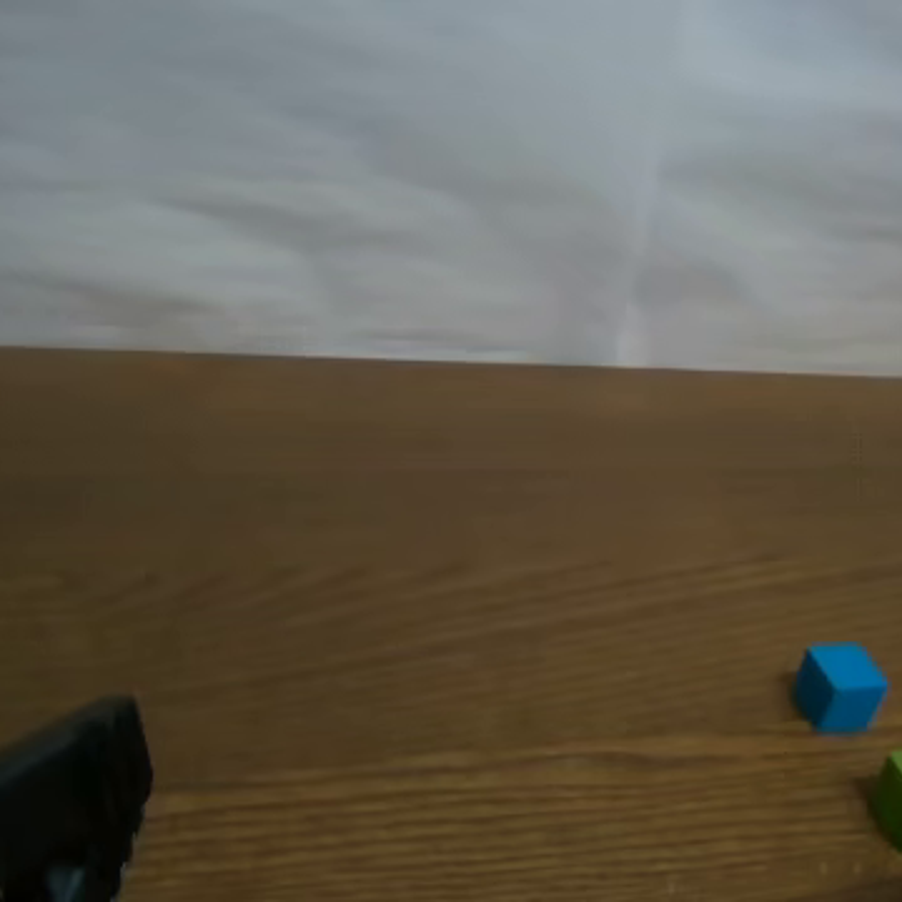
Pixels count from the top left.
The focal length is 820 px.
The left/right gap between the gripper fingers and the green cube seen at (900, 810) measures 13.3cm to the right.
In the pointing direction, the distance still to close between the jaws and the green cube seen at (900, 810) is 15.3cm.
